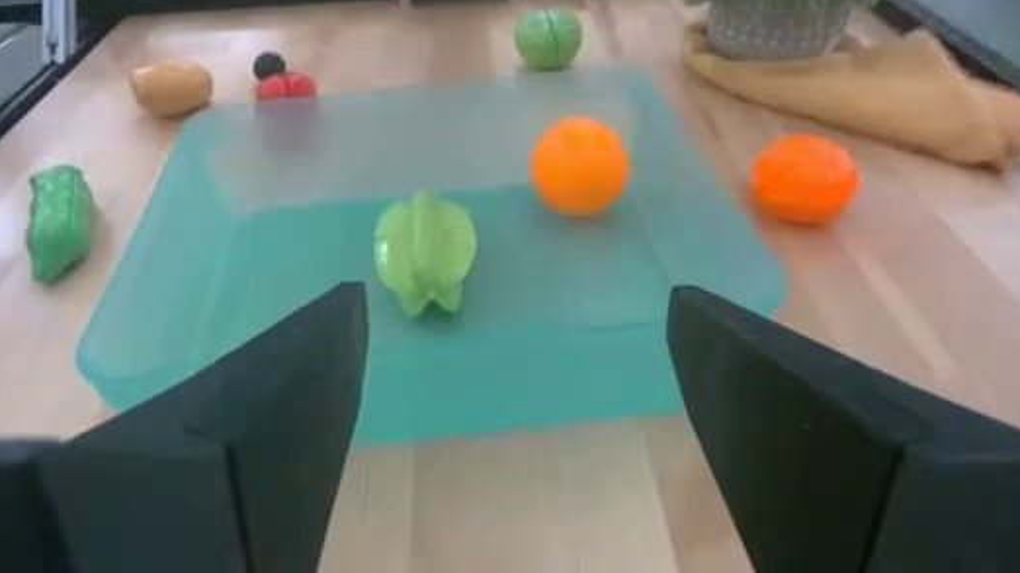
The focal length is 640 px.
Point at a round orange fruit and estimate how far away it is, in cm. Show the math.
Location: (579, 159)
Edge pixels: (532, 166), (630, 166)
Size in the image = 630 - 532 = 98 px
Physical size: about 5.2 cm
Depth = focal length * physical size / size in the image = 640 * 5.2 / 98 = 34.0 cm
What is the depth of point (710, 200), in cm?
27.5
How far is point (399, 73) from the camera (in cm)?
51.3
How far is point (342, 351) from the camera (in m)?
0.088
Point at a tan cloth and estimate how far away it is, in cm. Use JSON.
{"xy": [888, 90], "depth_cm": 40.2}
